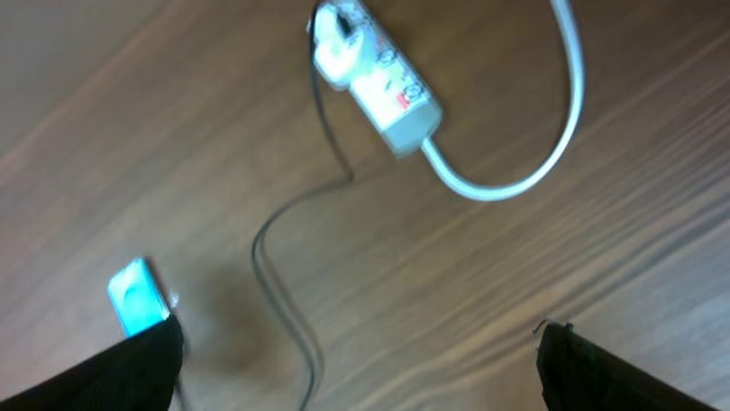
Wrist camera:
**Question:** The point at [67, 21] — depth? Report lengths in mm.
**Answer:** 506 millimetres

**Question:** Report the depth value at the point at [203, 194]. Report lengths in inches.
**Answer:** 19.4 inches

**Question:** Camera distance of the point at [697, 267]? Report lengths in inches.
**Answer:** 13.3 inches

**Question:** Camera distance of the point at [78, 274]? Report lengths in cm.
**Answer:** 53.3 centimetres

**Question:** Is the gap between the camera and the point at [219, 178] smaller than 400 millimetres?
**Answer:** Nope

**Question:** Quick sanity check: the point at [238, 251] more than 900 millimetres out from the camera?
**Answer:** Nope

